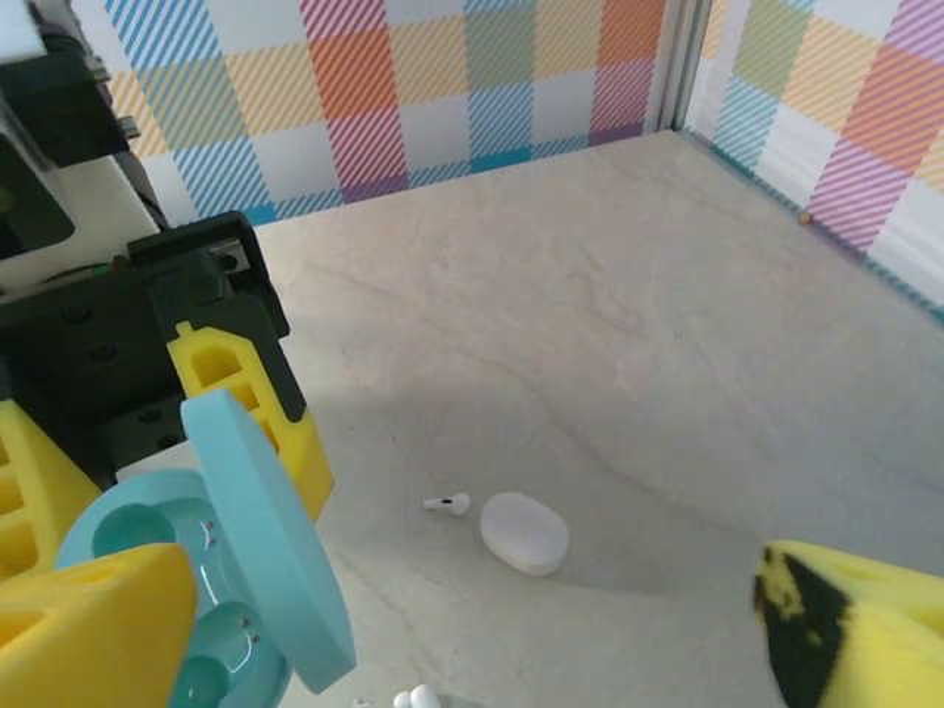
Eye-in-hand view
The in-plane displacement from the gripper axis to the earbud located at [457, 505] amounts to 8 millimeters left and 195 millimeters down.
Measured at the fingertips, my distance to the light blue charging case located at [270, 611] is 31 millimeters.
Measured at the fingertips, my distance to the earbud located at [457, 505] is 313 millimeters.
